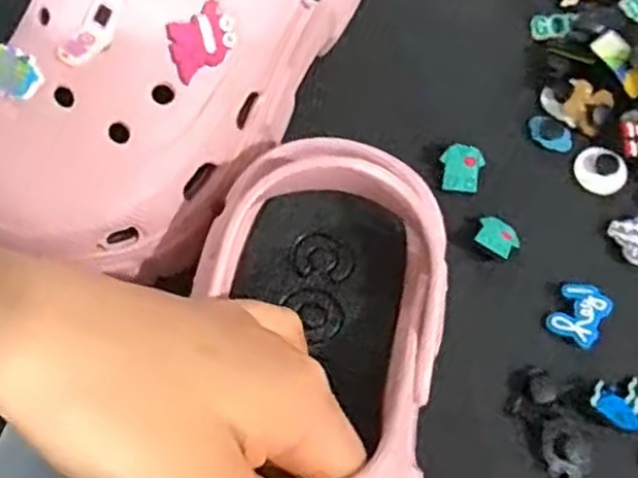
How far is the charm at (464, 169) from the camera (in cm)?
34.7
